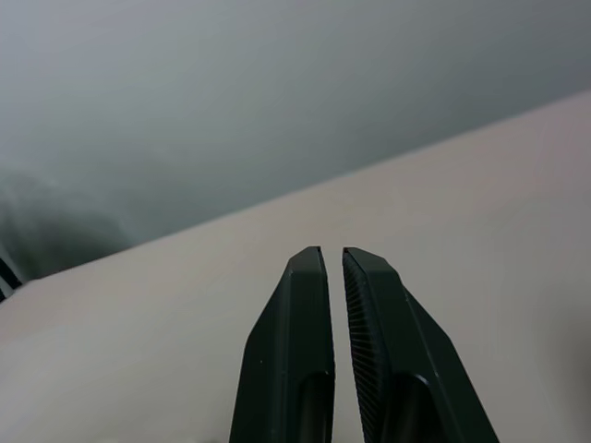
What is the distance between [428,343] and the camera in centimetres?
6.4

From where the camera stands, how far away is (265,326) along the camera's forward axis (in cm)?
6.8

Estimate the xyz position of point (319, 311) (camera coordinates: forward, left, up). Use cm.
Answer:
(6.8, -0.5, -1.7)

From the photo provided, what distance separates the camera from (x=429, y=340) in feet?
0.211

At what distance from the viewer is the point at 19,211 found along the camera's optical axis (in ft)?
2.826

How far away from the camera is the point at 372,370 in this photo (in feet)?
0.211

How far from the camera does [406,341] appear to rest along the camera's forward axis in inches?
2.48

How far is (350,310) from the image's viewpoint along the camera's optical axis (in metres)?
0.081

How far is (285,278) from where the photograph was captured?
77 mm

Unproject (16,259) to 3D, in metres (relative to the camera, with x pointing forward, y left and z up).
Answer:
(0.915, 0.698, -0.098)

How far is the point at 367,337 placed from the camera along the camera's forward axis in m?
0.068

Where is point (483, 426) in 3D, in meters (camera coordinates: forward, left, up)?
(0.055, -0.030, -0.032)
